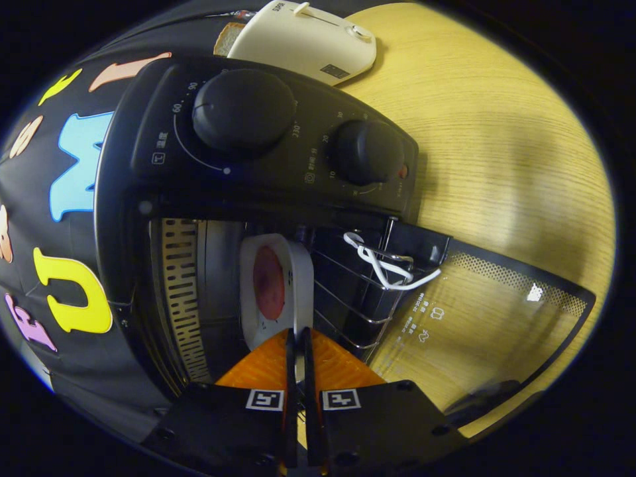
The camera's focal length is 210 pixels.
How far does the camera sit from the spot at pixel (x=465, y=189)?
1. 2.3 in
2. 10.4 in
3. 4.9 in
3
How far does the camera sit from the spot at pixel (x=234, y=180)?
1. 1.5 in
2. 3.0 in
2
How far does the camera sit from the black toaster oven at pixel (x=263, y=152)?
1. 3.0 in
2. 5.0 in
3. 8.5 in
1
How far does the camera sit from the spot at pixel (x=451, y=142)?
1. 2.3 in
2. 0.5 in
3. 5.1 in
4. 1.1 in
3
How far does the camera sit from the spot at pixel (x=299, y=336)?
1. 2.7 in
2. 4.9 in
2
